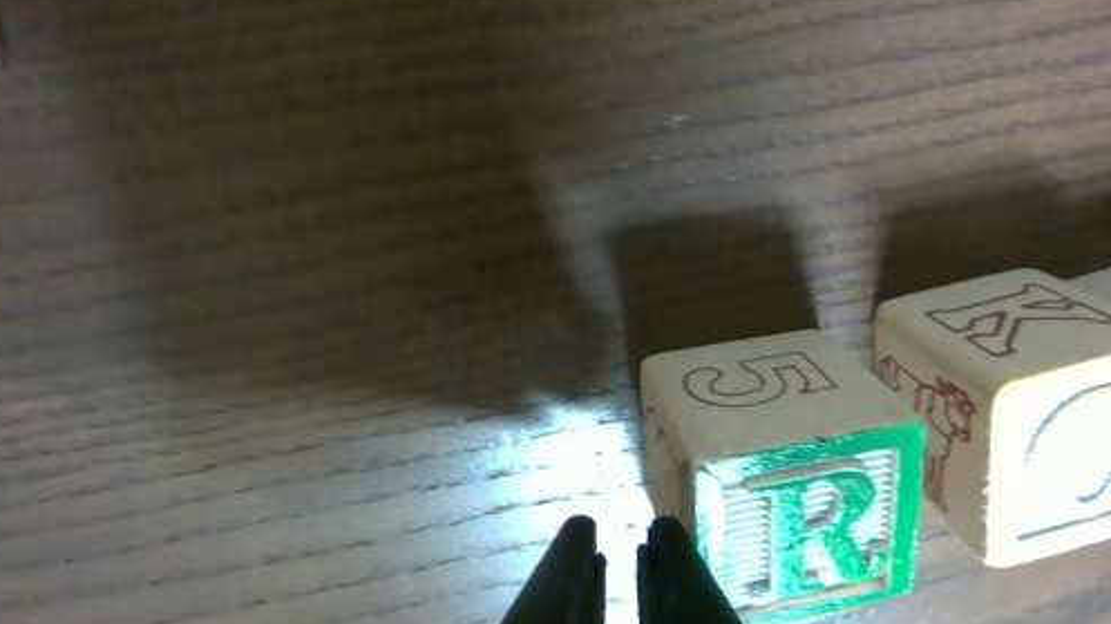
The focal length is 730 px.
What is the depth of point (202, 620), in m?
0.11
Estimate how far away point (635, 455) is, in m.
0.12
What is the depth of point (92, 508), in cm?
10.4
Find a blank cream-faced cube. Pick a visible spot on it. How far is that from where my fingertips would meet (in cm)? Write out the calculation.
Where the fingertips would meet: pixel (607, 558), depth ≈ 9.5 cm
Blank cream-faced cube: pixel (1045, 381), depth ≈ 9.1 cm
Forward = object depth - fingertip depth = 9.1 - 9.5 = -0.4 cm
Right of the fingertips ≈ 5.5 cm
Down from the fingertips ≈ -2.4 cm
Total distance = √(forward² + right² + down²) = √((-0.4)² + 5.5² + (-2.4)²) = 6.0 cm
